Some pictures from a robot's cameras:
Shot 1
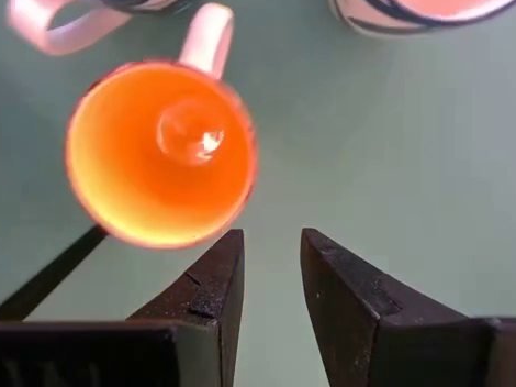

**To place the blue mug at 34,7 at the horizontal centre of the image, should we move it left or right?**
right

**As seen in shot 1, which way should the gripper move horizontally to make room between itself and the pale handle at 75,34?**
right

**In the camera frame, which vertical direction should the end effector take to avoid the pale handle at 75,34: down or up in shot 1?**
down

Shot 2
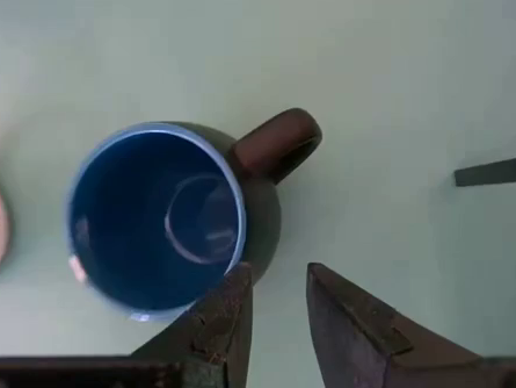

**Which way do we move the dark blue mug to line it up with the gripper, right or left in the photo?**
right

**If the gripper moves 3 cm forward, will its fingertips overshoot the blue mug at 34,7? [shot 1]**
no

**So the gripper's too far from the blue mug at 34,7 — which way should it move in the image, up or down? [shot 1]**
up

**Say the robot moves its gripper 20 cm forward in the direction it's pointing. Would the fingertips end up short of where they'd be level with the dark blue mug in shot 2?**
no

